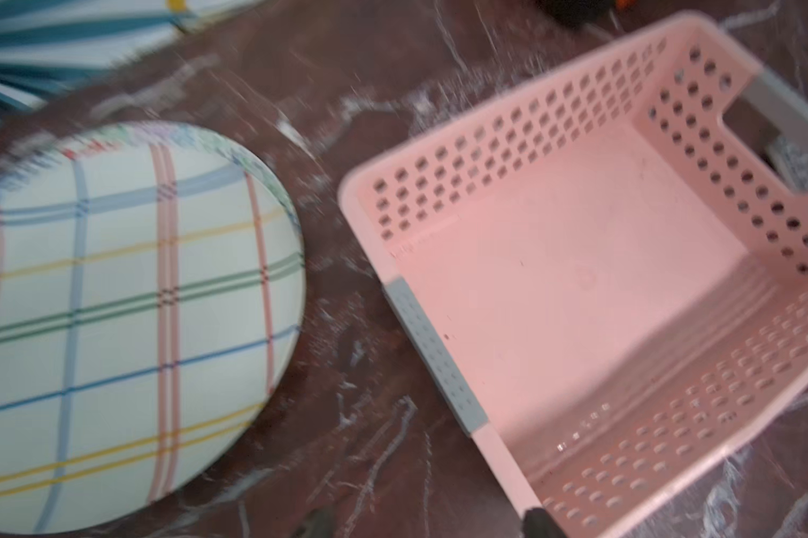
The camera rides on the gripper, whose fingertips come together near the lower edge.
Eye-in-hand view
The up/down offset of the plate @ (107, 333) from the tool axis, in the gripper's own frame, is 3.0 centimetres down.
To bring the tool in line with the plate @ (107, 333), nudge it left.
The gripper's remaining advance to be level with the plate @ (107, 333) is 15.0 centimetres.
